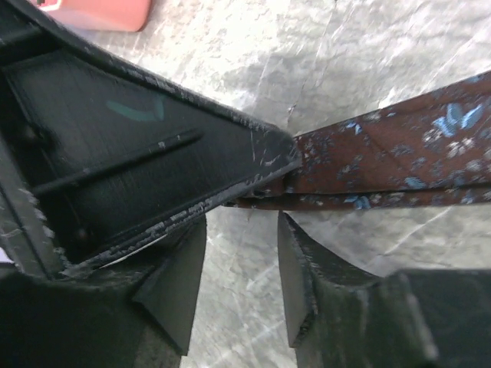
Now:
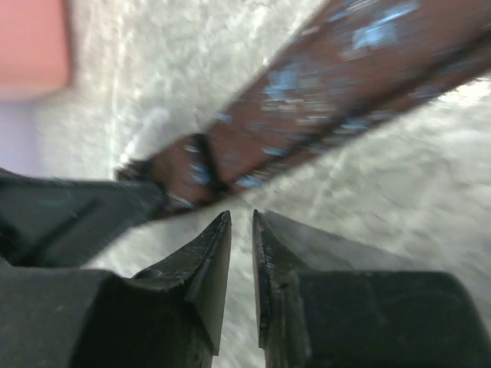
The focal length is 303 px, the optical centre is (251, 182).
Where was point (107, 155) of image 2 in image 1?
hidden
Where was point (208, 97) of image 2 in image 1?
[310, 101]
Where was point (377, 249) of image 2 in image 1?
hidden
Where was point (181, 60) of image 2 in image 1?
[290, 55]
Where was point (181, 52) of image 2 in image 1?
[293, 47]
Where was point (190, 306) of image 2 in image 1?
on the gripper
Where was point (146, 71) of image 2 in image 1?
[243, 50]
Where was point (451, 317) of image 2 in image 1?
on the gripper
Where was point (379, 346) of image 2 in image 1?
on the gripper
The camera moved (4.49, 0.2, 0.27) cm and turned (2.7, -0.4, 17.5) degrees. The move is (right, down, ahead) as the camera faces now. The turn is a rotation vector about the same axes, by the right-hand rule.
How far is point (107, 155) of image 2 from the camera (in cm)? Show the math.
Match in image 1: hidden, so can't triangulate
Estimated depth: about 29.7 cm
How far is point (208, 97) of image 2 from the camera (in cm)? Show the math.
Match in image 1: (310, 101)
Lens distortion: small
Corrected for the turn = (310, 101) rotated by (-2.7, 0.4, -17.5) degrees = (287, 102)
Shift in x = 287 - 208 = 79 px
Pixels from centre = 287 - 251 = 36 px
Depth = (focal length * move right - pixels from centre * move ahead) / shift = (303 * 4.49 - 36 * 0.27) / 79 = (1360.47 - 9.72) / 79 = 1350.75 / 79 = 17.1 cm
